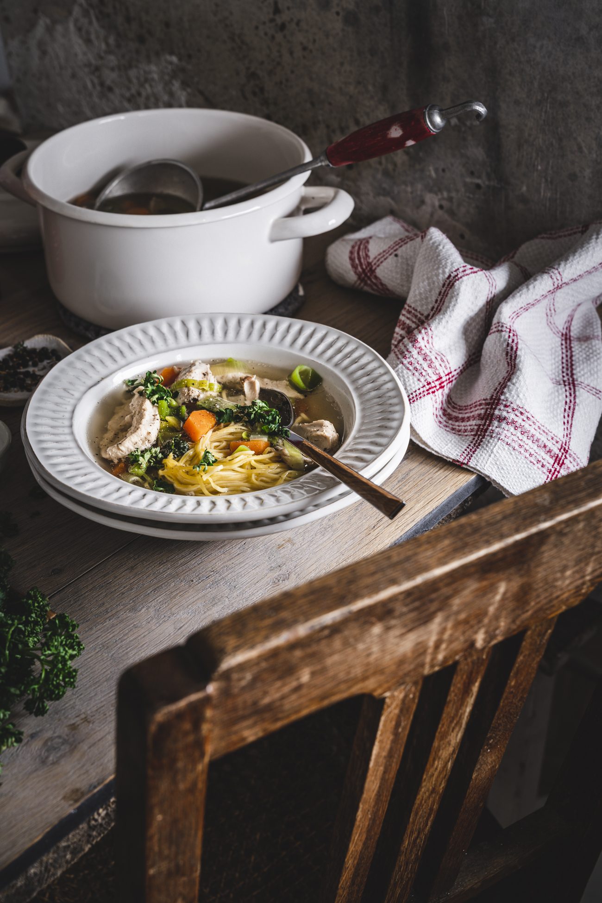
Longest visible extent of the metal ladle at [332, 154]?
Answer:
0.295 meters
